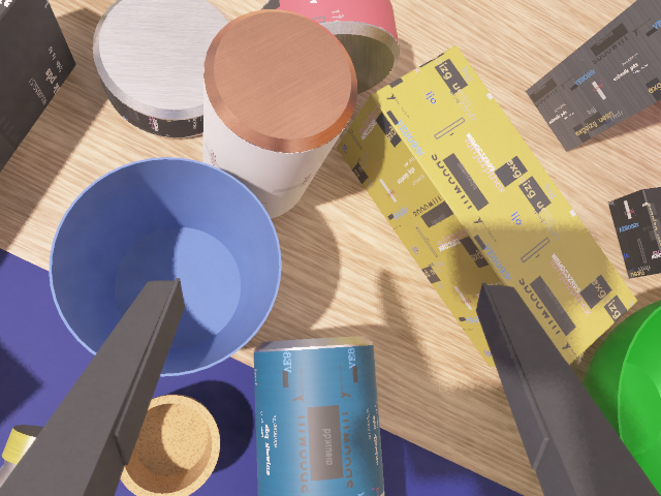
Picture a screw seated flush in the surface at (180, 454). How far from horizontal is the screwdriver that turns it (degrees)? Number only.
90
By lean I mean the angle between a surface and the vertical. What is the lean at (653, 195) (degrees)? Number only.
90
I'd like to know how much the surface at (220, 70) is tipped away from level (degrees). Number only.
0
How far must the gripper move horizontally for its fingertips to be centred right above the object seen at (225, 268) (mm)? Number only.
50
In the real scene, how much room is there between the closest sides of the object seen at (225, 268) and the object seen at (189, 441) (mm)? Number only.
16
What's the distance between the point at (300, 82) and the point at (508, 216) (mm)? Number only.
138
